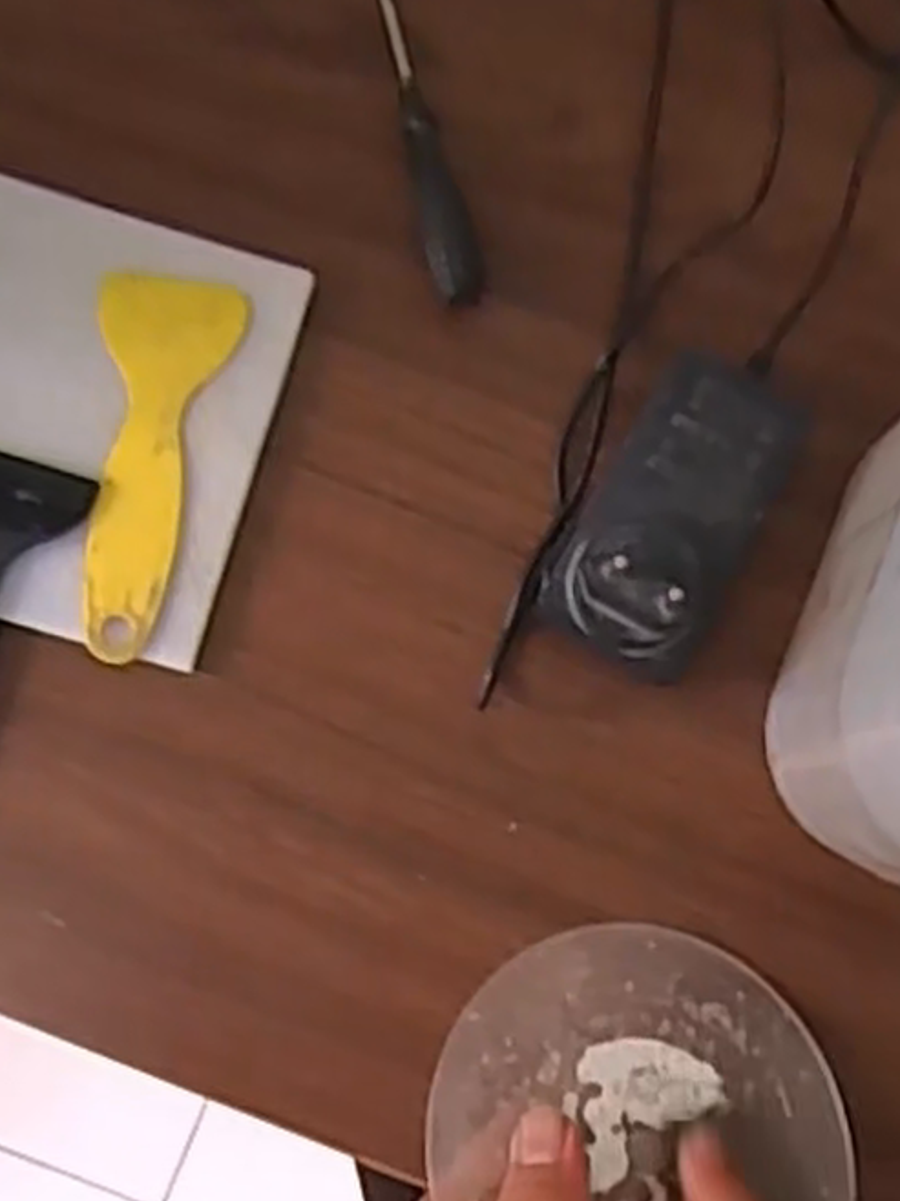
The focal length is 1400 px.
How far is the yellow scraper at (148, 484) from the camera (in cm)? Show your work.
Endpoints: (178, 276), (133, 662)
Actual size: about 12.7 cm
Apparent size = sqrt((178 - 133)^2 + (662 - 276)^2) = 389 px
Distance from the camera = focal length * actual size / apparent size = 1400 * 12.7 / 389 = 45.7 cm
